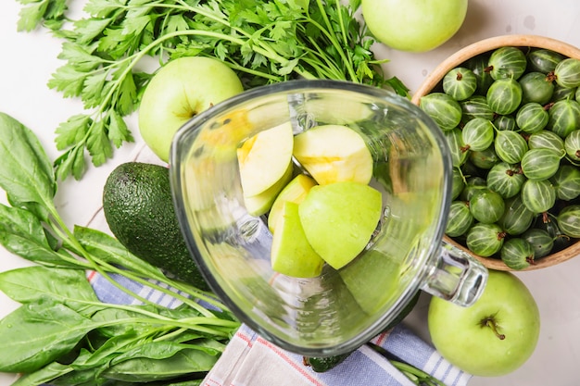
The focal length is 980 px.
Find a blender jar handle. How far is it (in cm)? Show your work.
Position in the image: (455, 276)
Opposite edges: (432, 257), (480, 294)
Apparent size = √((480 - 432)² + (294 - 257)²) = 61 px
Actual size ≈ 3.7 cm
Depth = focal length · actual size / apparent size = 980 · 3.7 / 61 = 59.4 cm
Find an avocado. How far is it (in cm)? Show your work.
Position in the image: (148, 218)
Opposite edges: (117, 167), (200, 289)
Apparent size = √((200 - 117)² + (289 - 167)²) = 148 px
Actual size ≈ 10.6 cm
Depth = focal length · actual size / apparent size = 980 · 10.6 / 148 = 70.2 cm
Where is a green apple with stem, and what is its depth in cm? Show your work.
Position in the image: (487, 328)
Opposite edges: (435, 346), (537, 309)
Apparent size = √((537 - 435)² + (346 - 309)²) = 109 px
Actual size ≈ 7.8 cm
Depth = focal length · actual size / apparent size = 980 · 7.8 / 109 = 70.1 cm
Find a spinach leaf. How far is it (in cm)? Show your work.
Position in the image: (161, 362)
Opposite edges: (101, 374), (220, 353)
Apparent size = √((220 - 101)² + (374 - 353)²) = 121 px
Actual size ≈ 9.0 cm
Depth = focal length · actual size / apparent size = 980 · 9.0 / 121 = 72.9 cm
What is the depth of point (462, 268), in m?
0.60
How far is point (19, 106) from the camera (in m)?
0.78
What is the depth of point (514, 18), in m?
0.73
